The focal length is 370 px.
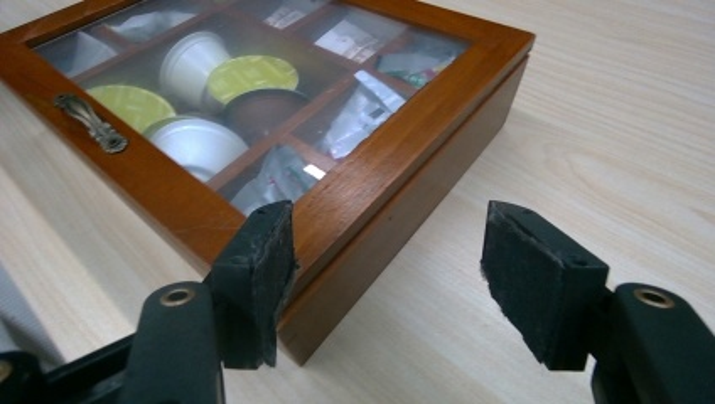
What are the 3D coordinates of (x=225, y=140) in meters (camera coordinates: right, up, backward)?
(-0.062, 0.029, -0.171)

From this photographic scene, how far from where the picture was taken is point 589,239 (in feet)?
0.624

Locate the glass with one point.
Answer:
(253, 83)

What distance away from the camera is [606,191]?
0.686 feet

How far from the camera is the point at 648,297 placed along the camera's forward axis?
62 millimetres

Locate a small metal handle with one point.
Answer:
[90, 123]

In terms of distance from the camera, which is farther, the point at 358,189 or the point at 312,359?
the point at 312,359

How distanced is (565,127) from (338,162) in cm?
17.1

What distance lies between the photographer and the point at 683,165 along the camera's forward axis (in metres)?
0.218

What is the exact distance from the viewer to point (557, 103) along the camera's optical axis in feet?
0.840

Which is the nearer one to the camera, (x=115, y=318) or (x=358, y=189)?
(x=358, y=189)

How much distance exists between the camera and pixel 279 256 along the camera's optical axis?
0.083 meters

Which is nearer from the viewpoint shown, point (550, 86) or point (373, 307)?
point (373, 307)

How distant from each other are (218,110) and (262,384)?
0.132m

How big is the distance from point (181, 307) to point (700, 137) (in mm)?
305

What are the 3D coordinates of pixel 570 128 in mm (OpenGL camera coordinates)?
(141, 48, -240)

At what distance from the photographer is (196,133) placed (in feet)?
0.563

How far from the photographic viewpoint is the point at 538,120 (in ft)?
0.806

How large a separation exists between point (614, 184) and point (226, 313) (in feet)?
0.746
